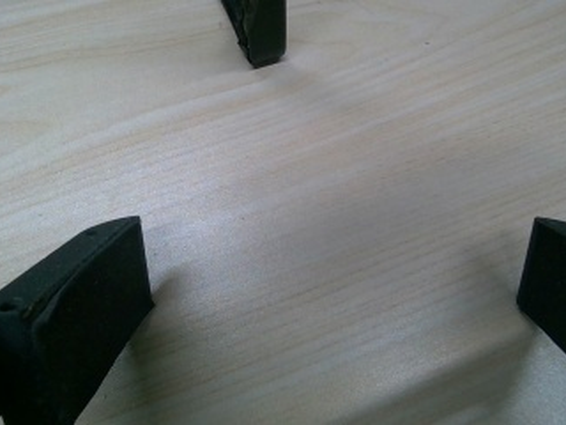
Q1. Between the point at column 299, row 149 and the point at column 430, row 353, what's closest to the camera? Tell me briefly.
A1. The nearer one is the point at column 430, row 353.

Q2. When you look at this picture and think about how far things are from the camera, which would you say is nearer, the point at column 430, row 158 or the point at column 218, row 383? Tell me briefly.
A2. the point at column 218, row 383

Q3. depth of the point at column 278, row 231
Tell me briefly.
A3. Somewhere near 106 mm.

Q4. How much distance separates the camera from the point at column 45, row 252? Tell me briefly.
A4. Depth: 107 mm.

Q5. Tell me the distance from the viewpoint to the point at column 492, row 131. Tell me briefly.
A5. I'd estimate 118 mm.

